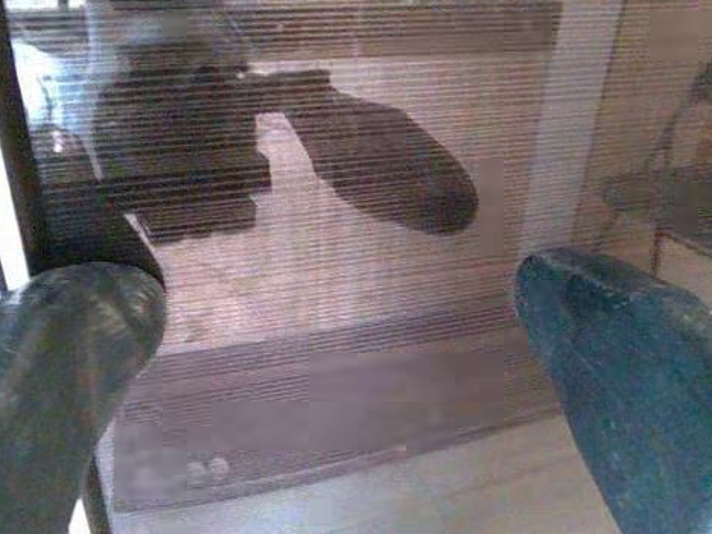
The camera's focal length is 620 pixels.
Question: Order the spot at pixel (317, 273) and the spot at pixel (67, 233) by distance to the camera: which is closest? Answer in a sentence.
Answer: When the spot at pixel (317, 273) and the spot at pixel (67, 233) are compared by distance to the camera, the closer is the spot at pixel (67, 233).

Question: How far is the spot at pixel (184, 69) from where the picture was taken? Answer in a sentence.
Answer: From where the picture was taken, the spot at pixel (184, 69) is about 86 mm away.

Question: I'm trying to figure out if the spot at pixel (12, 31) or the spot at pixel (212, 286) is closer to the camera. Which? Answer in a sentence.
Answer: Weighing the spot at pixel (12, 31) against the spot at pixel (212, 286) for camera distance, the nearer is the spot at pixel (12, 31).

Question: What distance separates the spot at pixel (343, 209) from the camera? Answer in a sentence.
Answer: Measured from the camera, the spot at pixel (343, 209) is 109 mm away.

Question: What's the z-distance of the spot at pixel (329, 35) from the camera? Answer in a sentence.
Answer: The spot at pixel (329, 35) sits 90 mm from the camera.

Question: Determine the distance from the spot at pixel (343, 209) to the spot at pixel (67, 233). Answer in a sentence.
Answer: From the spot at pixel (343, 209) to the spot at pixel (67, 233) it is 46 mm.

